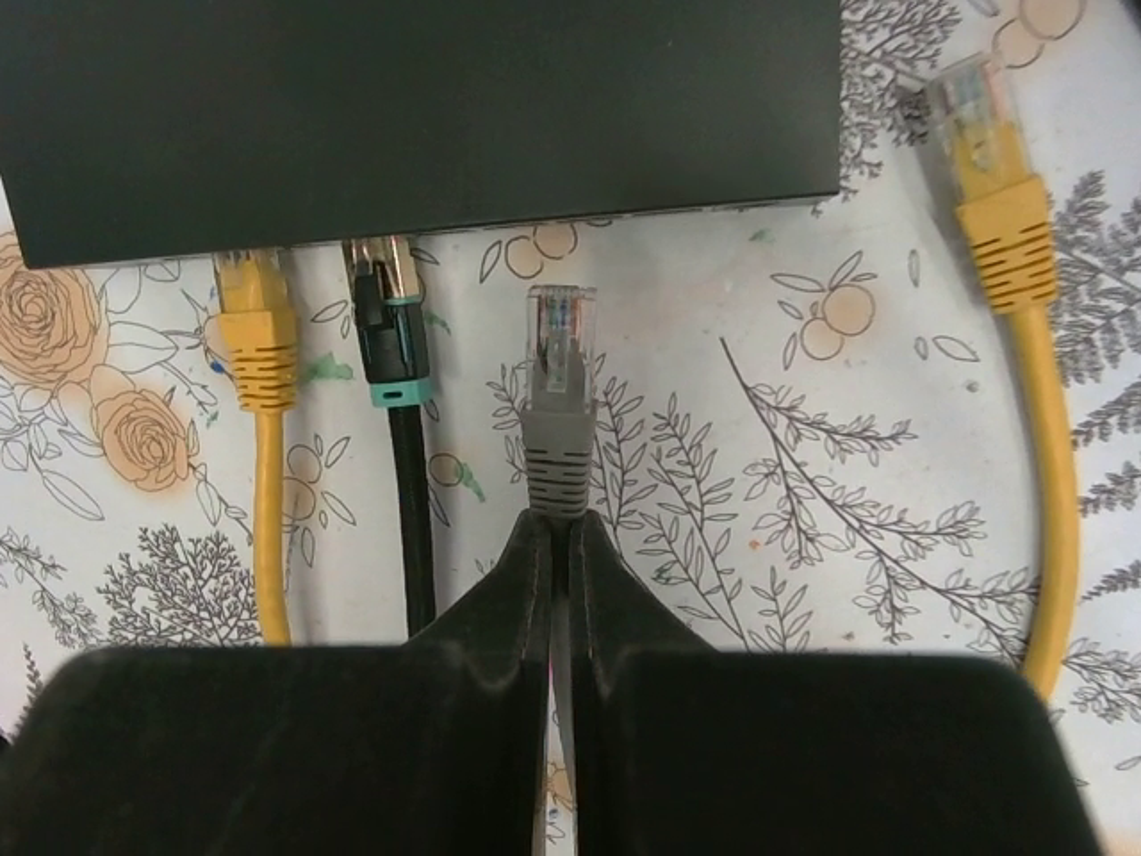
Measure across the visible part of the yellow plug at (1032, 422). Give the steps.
Physical size: about 11.3 cm
Opposite edges: (973, 57), (1068, 636)
Size in pixels = sqrt((1068 - 973)^2 + (636 - 57)^2) = 587 px
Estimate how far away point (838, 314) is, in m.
0.14
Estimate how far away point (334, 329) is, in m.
0.16
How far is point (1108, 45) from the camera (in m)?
0.12
